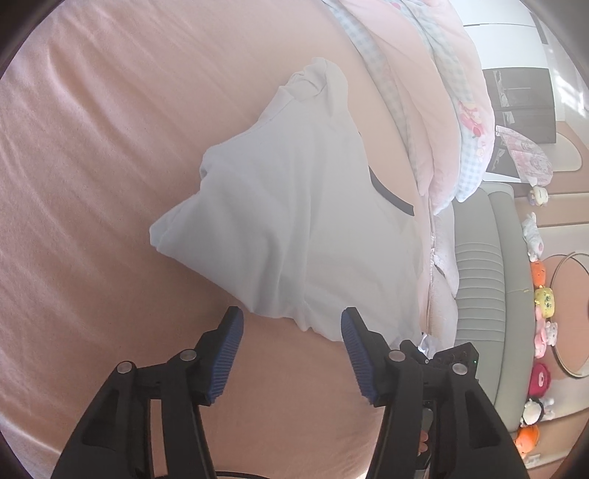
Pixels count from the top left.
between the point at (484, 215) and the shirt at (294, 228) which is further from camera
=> The point at (484, 215).
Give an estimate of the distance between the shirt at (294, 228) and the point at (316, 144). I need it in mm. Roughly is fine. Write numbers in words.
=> Eighty-four millimetres.
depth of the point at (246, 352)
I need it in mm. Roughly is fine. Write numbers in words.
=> One hundred thirty-seven millimetres.
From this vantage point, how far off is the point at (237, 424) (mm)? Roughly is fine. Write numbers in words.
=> One hundred twenty-one millimetres.
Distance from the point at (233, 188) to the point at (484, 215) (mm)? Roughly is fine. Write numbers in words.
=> One thousand five hundred thirty-five millimetres.
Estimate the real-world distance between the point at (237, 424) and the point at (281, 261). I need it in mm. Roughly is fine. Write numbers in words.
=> One hundred eighteen millimetres.
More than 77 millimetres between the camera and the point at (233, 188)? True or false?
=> True.
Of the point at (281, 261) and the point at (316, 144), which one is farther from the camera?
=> The point at (316, 144).
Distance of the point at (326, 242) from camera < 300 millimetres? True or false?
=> True.
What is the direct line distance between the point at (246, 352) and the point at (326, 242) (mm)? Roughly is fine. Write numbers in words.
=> One hundred five millimetres.
